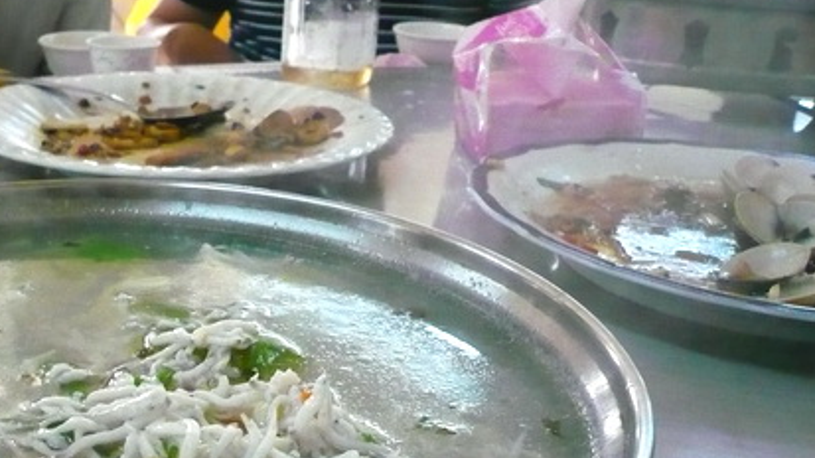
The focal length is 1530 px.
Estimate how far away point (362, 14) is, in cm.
115.0
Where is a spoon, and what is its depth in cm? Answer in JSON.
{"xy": [129, 107], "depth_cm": 107.2}
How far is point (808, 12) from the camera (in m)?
1.008
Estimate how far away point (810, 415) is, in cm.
72.5
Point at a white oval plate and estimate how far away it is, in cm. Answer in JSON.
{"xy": [174, 87], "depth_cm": 108.4}
